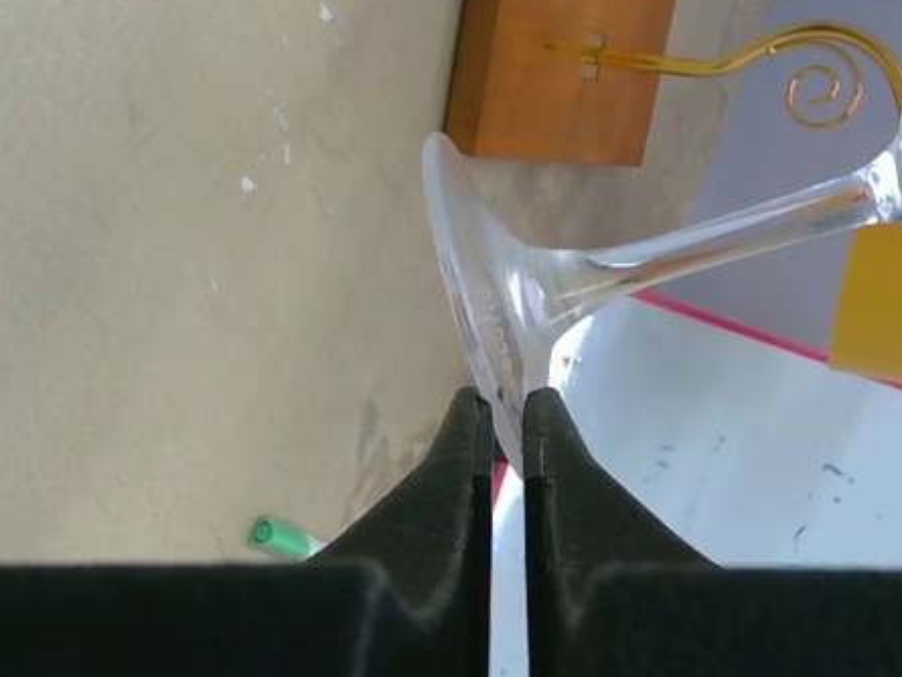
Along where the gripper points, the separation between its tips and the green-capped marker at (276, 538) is 7.7cm.
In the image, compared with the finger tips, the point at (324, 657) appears lower.
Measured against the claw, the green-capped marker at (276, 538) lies left.
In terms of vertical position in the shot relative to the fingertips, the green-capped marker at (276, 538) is further down.
